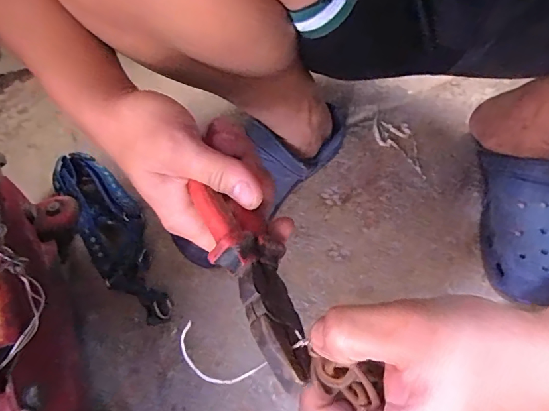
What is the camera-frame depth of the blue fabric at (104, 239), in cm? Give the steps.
Edges: (73, 152), (162, 323)
Actual size across the view ≈ 23.5 cm
Size in the image = sqrt((162 - 73)^2 + (323 - 152)^2) = 193 px
Focal length ≈ 420 px
Depth = focal length * actual size / size in the image = 420 * 23.5 / 193 = 51.1 cm
